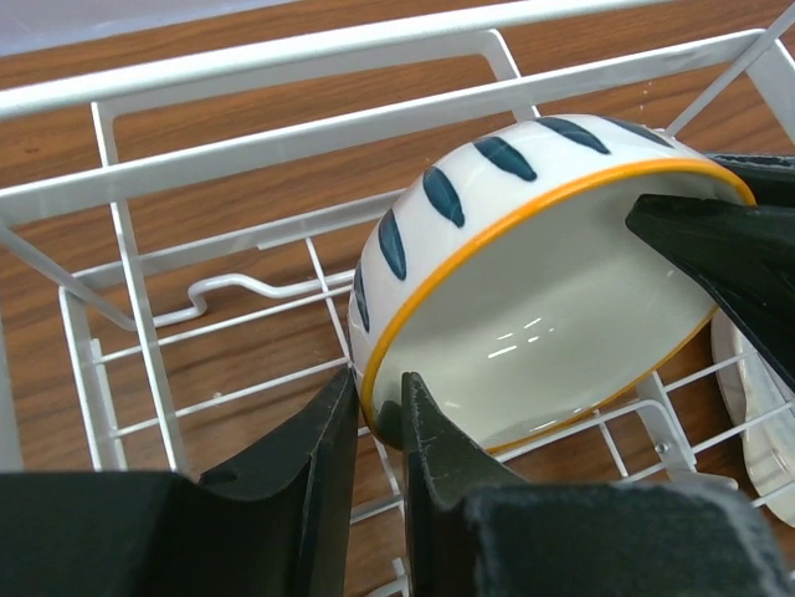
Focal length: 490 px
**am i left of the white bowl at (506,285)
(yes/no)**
Yes.

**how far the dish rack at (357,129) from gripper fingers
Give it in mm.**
74

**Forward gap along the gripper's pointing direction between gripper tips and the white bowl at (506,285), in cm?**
2.6

